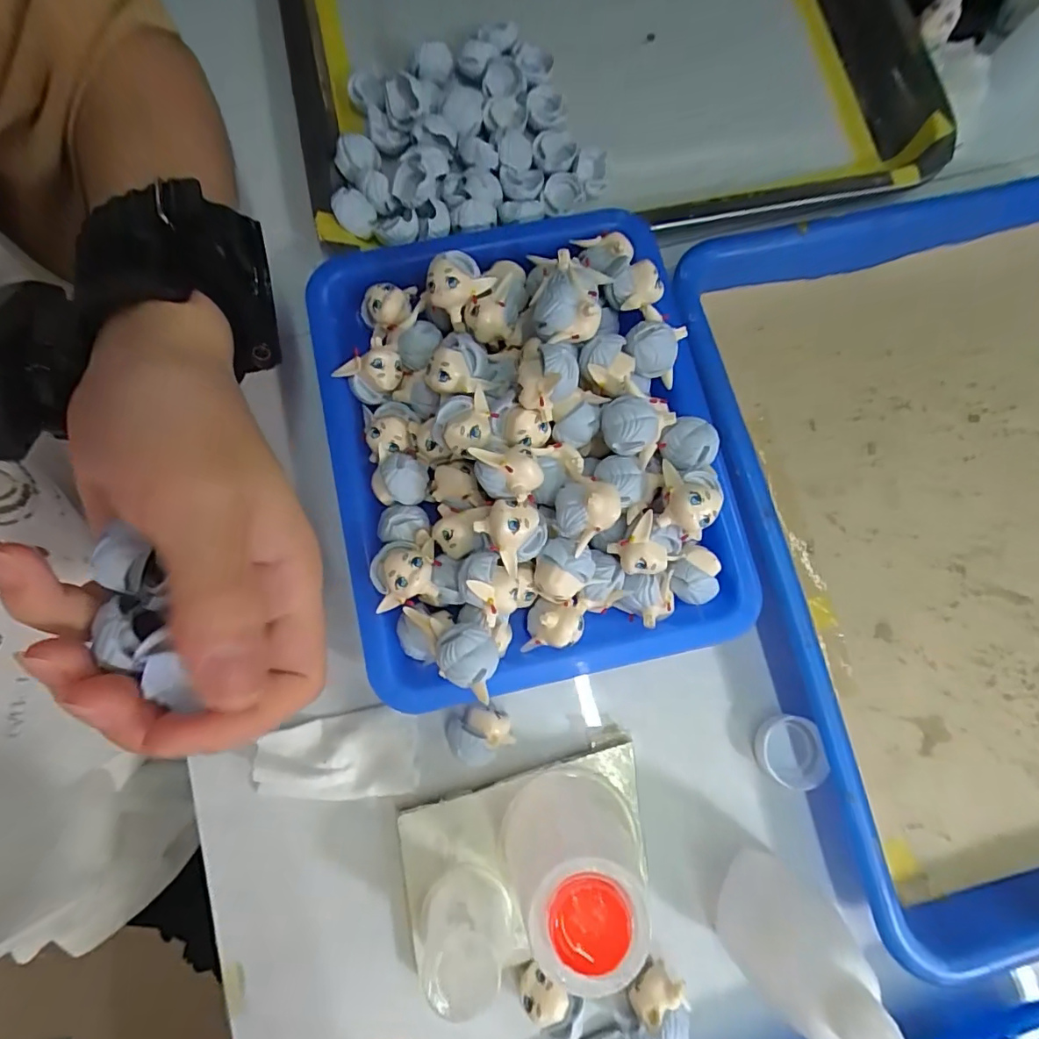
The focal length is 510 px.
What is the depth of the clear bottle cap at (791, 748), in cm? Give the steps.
Edges: (791, 714), (791, 790)
Real size ≈ 3.4 cm
Size in the image = 790 - 714 = 76 px
Depth = focal length · real size / size in the image = 510 · 3.4 / 76 = 22.8 cm
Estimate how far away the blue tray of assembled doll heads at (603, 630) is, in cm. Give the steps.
Edges: (483, 231), (573, 678)
Real size ≈ 20.8 cm
Size in the image = √((573 - 483)² + (678 - 231)²) = 456 px
Depth = focal length · real size / size in the image = 510 · 20.8 / 456 = 23.3 cm
